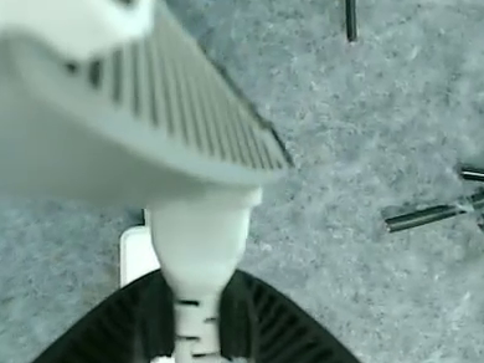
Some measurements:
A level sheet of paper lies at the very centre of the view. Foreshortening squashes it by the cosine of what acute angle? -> 6 deg
